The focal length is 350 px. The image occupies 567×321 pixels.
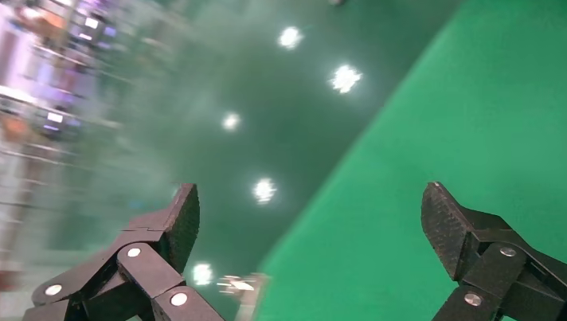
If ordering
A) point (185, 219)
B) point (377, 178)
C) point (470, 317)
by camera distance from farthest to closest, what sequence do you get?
point (377, 178) → point (185, 219) → point (470, 317)

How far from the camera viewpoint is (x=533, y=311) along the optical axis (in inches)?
3.74

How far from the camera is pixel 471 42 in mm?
305

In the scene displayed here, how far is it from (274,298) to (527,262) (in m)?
0.334

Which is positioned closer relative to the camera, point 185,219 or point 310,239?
point 185,219

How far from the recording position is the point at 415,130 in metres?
0.321

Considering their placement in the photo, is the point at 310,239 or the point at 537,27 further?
the point at 310,239

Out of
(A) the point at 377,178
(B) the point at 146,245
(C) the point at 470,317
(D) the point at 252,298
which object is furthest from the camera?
(D) the point at 252,298

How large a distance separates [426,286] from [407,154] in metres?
0.117

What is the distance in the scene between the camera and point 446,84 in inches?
12.25

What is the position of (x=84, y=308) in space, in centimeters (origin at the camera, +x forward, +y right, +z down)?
(9.3, -5.4, 4.0)

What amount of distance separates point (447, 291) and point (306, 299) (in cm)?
14.9

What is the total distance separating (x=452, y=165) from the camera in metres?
0.288

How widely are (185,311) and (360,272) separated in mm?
271

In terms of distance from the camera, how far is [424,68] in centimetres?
33.2

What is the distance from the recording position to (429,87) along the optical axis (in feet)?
1.059

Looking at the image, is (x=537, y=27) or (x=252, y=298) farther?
(x=252, y=298)

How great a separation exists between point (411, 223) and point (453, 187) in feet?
0.154

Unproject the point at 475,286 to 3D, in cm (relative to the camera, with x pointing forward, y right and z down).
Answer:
(8.7, 5.0, 3.3)

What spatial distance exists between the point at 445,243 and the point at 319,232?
0.245 metres

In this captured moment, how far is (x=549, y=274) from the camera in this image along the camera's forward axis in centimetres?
9.5

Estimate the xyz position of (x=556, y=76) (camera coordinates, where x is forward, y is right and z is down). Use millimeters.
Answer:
(251, 200, -62)

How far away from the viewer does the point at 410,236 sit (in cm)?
29.8
